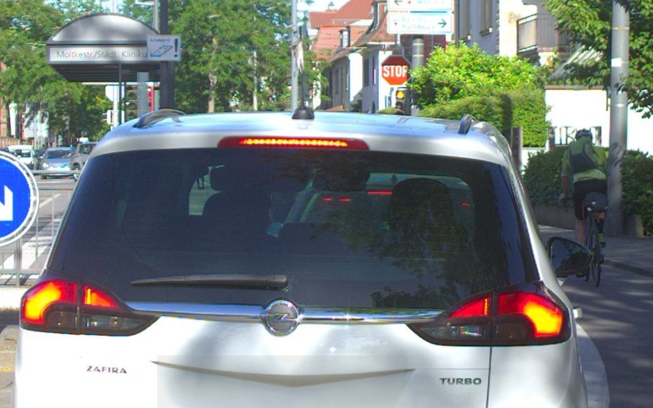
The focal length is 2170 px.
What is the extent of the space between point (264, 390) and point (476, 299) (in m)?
0.68

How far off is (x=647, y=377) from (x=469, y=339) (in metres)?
8.89

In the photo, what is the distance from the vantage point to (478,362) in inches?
245

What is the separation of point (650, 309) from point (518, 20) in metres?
46.6

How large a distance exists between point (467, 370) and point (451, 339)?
0.10m

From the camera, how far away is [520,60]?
59698 millimetres

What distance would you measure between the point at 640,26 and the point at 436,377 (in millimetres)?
29045

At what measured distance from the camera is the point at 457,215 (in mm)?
6462

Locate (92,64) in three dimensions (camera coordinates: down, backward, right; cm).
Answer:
(-209, -3265, -353)

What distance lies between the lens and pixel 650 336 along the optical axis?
18159mm

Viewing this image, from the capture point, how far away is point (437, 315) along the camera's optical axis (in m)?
6.26

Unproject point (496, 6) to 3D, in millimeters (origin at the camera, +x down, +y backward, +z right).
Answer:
(-6446, -71583, 5581)

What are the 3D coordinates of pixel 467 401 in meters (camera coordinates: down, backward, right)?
(0.56, -6.25, 0.40)

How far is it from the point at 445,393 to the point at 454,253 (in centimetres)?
40

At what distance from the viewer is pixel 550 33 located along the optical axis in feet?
220

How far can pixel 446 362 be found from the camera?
6262 millimetres

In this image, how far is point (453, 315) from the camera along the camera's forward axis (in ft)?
20.5

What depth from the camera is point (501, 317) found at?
6296mm
